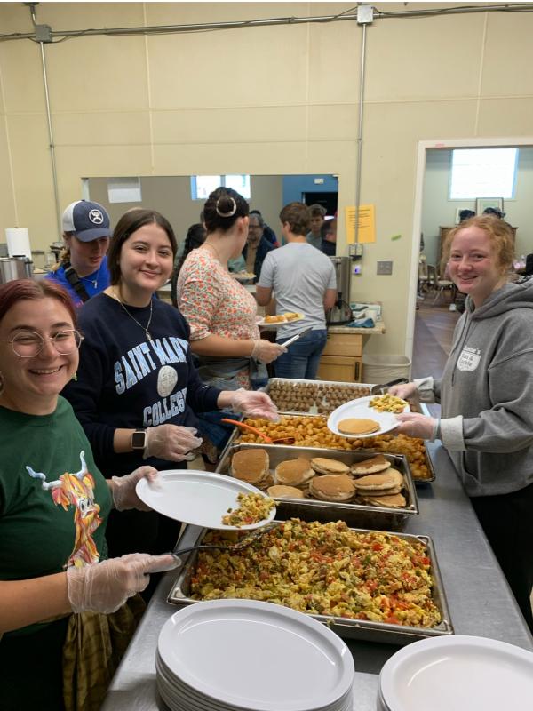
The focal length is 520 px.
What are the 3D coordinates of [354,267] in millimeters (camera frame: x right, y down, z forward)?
(743, -743, 4332)

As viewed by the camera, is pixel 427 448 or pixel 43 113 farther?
pixel 43 113

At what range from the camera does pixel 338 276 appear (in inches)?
156

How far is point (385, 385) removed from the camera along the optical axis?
83.7 inches

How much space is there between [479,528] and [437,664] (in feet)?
2.00

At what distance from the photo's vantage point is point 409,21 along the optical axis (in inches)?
151

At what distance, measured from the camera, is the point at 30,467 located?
37.5 inches

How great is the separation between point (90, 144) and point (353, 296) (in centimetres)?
258

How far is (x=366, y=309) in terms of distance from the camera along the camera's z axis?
4.21 m

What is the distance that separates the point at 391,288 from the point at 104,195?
264cm

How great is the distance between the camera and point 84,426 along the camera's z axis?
1.44m

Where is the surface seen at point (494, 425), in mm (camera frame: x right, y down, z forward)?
(621, 190, 1404)

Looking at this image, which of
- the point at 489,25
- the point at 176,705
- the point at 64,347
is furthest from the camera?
the point at 489,25

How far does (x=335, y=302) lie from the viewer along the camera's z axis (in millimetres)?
3877

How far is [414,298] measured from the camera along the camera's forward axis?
14.2 ft

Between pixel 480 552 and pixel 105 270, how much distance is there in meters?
2.00

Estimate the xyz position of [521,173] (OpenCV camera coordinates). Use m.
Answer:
(4.93, -3.51, 9.95)

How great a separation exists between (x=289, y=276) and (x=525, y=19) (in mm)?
2560

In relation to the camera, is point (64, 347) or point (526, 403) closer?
point (64, 347)

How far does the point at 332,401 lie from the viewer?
7.70 feet

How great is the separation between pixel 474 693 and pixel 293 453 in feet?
3.02

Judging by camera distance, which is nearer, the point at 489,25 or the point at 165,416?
the point at 165,416

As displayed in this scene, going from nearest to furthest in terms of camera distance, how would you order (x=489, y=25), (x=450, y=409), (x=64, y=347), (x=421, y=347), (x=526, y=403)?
1. (x=64, y=347)
2. (x=526, y=403)
3. (x=450, y=409)
4. (x=489, y=25)
5. (x=421, y=347)
